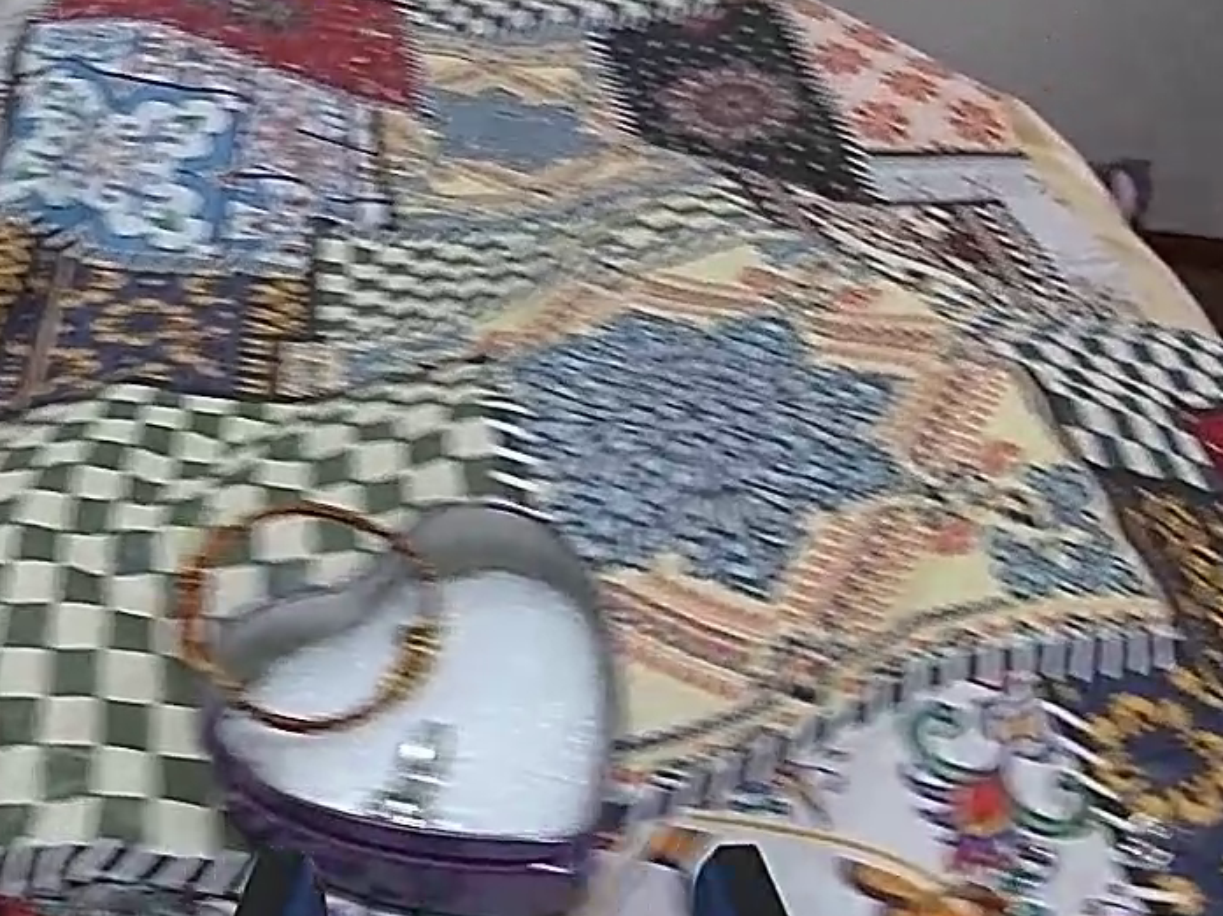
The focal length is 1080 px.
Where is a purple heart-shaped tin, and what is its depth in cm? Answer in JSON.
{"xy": [511, 836], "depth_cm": 21.2}
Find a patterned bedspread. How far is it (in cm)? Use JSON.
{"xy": [862, 457], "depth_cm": 31.2}
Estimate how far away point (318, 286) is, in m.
0.464
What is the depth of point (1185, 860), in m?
0.202
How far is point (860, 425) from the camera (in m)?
0.328
